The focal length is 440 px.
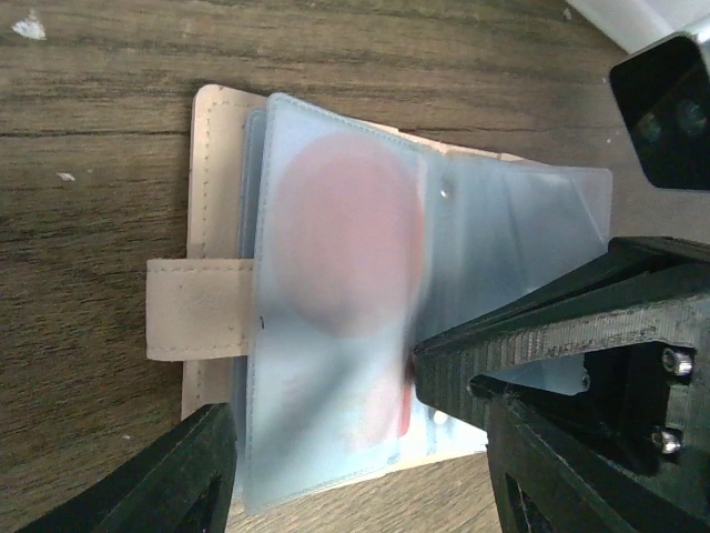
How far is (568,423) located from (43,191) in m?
0.145

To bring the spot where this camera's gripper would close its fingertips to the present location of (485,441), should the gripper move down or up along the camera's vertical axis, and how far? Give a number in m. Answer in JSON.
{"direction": "down", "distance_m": 0.024}

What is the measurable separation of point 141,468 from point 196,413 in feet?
0.065

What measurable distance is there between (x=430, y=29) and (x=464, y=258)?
0.254ft

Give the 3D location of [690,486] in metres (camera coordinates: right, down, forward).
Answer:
(0.079, 0.052, 0.103)

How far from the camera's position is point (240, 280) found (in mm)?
101

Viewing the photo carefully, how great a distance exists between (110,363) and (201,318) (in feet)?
0.073

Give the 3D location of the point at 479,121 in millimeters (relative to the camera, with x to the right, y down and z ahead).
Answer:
(43, -54, 156)

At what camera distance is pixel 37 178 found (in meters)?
0.089

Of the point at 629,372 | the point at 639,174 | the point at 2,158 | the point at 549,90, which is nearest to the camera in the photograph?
the point at 2,158

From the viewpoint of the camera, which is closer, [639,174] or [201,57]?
[201,57]

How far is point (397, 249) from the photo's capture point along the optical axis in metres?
0.125

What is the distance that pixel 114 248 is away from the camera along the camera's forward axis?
96 mm

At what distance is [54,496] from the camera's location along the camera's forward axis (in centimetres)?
9.1

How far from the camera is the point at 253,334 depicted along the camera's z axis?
0.100 m

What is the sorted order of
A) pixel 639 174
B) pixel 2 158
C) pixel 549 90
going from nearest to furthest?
pixel 2 158 < pixel 549 90 < pixel 639 174

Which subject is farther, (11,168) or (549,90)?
(549,90)

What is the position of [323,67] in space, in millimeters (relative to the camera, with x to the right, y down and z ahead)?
(-10, -58, 124)

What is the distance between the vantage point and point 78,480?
93 mm

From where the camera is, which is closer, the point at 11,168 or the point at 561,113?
the point at 11,168

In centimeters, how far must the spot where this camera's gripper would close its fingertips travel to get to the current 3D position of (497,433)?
2.9

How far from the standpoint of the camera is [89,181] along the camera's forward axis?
0.094 m

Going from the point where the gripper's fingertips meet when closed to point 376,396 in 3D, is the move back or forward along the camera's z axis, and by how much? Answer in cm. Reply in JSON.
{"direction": "forward", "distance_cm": 2.7}

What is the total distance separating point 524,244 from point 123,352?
0.424ft

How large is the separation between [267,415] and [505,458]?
2.10 inches

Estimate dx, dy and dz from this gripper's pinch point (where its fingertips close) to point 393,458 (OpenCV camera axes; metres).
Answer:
(0.009, 0.021, 0.034)

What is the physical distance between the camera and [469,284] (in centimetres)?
14.5
